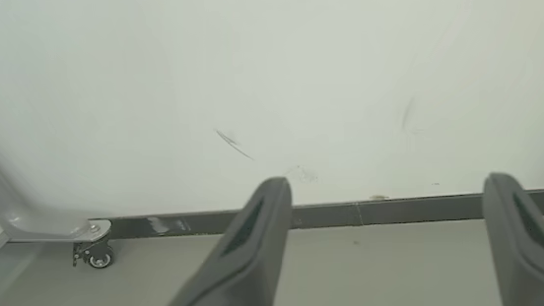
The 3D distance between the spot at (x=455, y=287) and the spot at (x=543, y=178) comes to 18.8cm.
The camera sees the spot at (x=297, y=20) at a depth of 57.1cm.
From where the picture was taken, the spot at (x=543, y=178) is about 59.1cm away.
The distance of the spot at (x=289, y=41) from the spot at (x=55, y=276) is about 60.4cm.
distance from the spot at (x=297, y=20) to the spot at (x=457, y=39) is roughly 18.5cm
